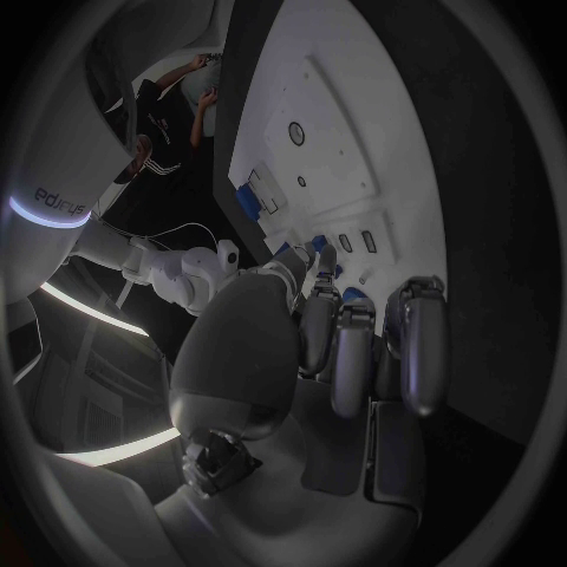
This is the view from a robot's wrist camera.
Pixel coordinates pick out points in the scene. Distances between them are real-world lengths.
Between the point at column 366, row 158 and the point at column 324, row 213, the distance is 92 mm.
Of the point at column 324, row 213 and the point at column 386, row 240, the more remote from the camera is the point at column 324, row 213.
The point at column 386, row 240 and the point at column 307, row 126 sit about 117 mm from each other.
The camera's distance to the point at column 416, row 197 comes out to 97 mm.
